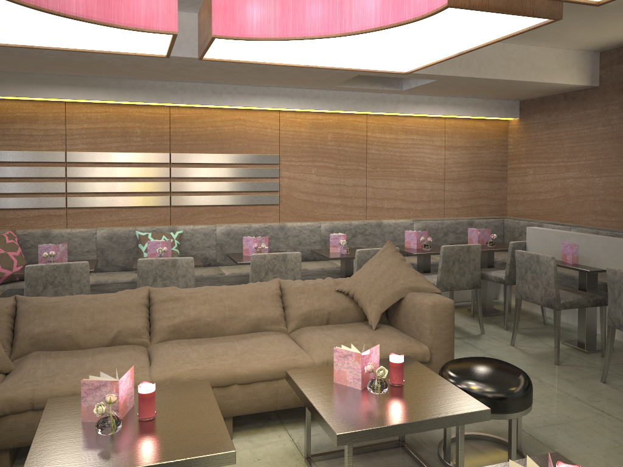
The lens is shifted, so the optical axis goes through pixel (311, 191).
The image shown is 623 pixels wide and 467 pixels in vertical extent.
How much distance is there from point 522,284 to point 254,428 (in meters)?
2.35

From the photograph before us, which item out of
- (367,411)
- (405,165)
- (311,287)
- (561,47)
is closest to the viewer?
(367,411)

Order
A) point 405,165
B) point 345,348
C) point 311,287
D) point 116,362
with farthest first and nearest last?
point 405,165, point 311,287, point 116,362, point 345,348

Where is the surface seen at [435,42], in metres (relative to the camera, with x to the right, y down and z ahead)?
(0.53, -0.64, 2.30)

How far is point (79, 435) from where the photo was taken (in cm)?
190

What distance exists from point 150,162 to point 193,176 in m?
0.42

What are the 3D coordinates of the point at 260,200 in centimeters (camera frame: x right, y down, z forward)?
(-51, 10, 538)

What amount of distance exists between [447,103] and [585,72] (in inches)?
53.6

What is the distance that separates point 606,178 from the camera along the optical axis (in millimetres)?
5038

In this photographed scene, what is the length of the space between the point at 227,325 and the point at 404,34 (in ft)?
6.22

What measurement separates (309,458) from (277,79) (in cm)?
321

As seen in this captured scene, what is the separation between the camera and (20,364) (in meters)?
2.66

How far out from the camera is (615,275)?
3.31 m

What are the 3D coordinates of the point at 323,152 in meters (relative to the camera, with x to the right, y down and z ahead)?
(0.13, -0.40, 5.60)

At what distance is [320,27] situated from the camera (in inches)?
86.3

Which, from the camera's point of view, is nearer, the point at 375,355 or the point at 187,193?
the point at 375,355

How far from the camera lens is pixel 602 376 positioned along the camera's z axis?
3.46 meters

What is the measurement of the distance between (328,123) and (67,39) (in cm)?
355

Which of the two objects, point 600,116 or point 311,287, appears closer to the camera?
point 311,287

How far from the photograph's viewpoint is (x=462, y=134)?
241 inches

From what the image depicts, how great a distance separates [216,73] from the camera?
4493 millimetres

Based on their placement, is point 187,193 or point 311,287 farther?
point 187,193

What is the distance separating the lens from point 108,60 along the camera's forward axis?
4.00m
